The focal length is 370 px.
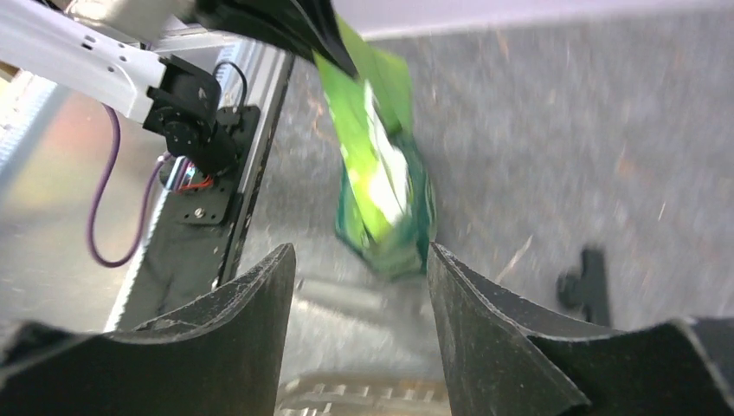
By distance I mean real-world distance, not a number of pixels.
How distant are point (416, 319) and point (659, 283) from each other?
0.231 metres

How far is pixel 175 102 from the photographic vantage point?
39.2 centimetres

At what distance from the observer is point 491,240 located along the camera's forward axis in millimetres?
403

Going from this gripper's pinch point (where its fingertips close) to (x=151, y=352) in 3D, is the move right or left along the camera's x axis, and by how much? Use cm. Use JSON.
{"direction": "left", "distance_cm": 2.6}

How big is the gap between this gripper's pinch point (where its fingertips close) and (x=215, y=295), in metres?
0.066

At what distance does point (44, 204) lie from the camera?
0.565m

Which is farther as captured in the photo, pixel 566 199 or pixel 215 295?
pixel 566 199

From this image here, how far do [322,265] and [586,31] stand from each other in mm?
481

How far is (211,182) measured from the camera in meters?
0.502

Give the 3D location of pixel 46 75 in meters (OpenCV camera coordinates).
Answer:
(-0.305, -0.127, 0.353)

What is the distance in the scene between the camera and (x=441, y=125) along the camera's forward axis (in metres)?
0.489

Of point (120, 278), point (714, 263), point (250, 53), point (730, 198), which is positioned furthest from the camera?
point (250, 53)

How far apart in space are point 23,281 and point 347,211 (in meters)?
0.509

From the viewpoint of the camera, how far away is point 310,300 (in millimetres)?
412

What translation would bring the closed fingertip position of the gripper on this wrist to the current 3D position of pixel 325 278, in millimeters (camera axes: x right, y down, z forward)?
(-44, 61, 271)

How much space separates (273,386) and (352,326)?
11.30 inches

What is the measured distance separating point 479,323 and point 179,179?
532 millimetres

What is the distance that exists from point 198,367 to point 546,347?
55mm

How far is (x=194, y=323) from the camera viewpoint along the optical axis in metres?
0.075

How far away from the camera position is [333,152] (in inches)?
19.81

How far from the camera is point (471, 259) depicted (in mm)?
397

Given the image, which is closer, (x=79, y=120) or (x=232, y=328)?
(x=232, y=328)

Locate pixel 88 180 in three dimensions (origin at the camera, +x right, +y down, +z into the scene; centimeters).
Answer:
(-42.8, -4.4, 57.1)

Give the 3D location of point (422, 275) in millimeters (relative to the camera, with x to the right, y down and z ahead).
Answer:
(61, 71, 400)

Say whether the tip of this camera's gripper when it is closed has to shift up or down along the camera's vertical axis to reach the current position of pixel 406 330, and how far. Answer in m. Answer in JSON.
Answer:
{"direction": "down", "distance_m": 0.105}

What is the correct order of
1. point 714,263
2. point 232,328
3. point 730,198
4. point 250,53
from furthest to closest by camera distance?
1. point 250,53
2. point 730,198
3. point 714,263
4. point 232,328

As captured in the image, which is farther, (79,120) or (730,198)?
(79,120)
